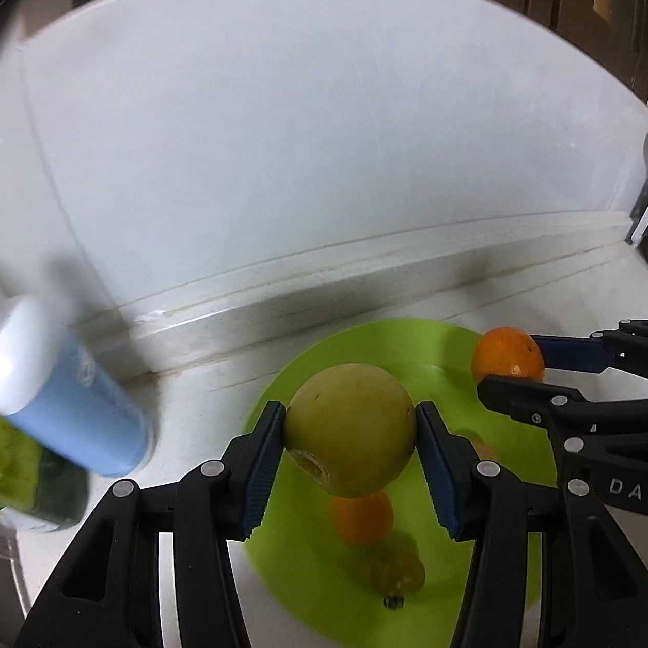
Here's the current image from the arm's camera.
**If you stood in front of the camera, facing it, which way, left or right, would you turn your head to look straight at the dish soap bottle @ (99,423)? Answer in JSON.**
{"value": "right"}

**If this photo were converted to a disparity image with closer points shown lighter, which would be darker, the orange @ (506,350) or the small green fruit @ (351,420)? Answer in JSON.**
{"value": "the orange"}

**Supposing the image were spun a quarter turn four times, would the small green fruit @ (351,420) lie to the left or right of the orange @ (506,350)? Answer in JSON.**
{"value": "left"}

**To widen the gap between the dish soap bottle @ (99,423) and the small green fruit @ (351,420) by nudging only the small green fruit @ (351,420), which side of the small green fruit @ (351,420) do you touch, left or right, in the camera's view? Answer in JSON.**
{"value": "left"}

